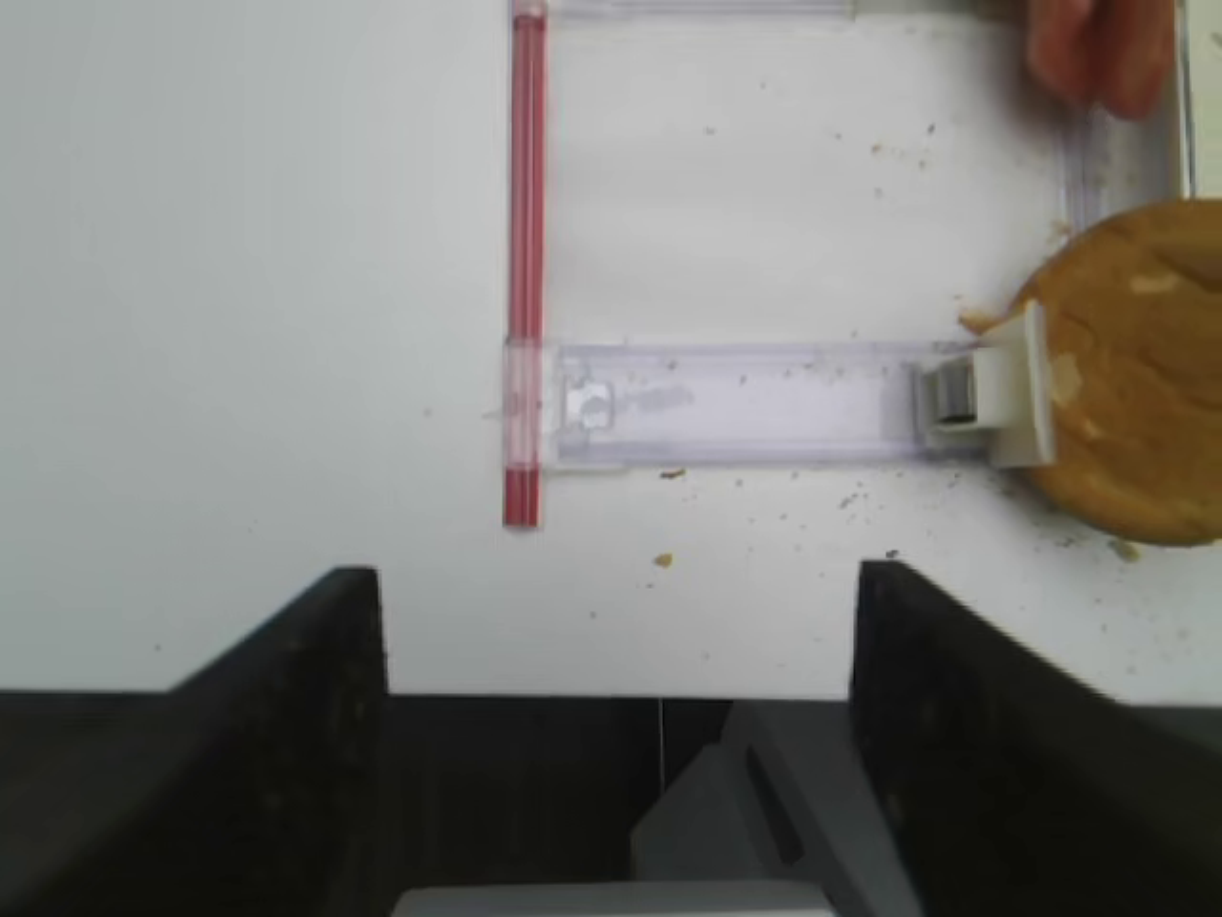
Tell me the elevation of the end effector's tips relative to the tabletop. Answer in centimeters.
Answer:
15.6 centimetres.
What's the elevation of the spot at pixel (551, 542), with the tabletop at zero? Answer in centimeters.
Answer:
0.0 centimetres.
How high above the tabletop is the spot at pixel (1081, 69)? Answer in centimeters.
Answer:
3.3 centimetres.
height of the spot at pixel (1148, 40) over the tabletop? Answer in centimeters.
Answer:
5.4 centimetres.
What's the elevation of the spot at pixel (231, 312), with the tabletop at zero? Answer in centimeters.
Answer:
0.0 centimetres.
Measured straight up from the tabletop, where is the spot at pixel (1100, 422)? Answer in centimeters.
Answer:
3.4 centimetres.
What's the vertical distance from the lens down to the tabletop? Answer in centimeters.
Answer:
27.9 centimetres.
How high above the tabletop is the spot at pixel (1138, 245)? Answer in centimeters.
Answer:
4.0 centimetres.
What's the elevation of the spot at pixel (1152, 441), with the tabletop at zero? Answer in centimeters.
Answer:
4.1 centimetres.
